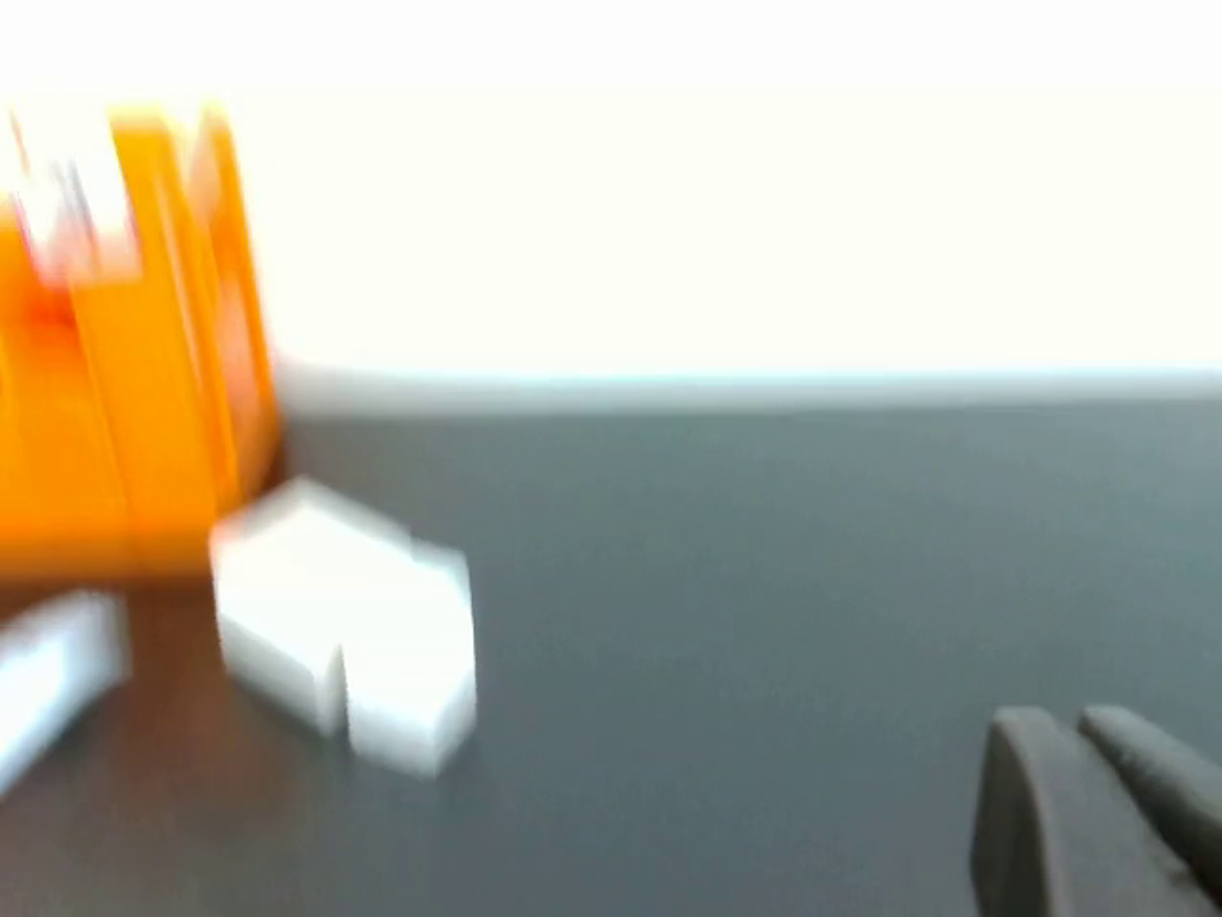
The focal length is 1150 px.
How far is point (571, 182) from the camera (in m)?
0.563
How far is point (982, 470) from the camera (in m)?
0.537
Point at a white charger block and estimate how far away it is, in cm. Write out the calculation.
Position in the image: (409, 648)
Opposite edges: (344, 662), (474, 655)
Size in the image = sqrt((474 - 344)^2 + (662 - 655)^2) = 130 px
Real size: about 4.0 cm
Depth = focal length * real size / size in the image = 1150 * 4.0 / 130 = 35.4 cm
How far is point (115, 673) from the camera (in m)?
0.399
